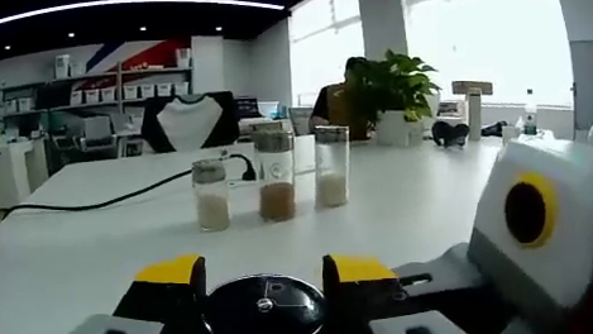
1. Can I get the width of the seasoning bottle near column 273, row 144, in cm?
4.7
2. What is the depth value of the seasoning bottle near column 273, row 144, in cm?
35.0
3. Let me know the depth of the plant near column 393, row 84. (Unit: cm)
90.4
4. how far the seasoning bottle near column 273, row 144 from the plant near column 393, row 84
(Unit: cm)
75.6
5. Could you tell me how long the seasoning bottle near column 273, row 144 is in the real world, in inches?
4.9
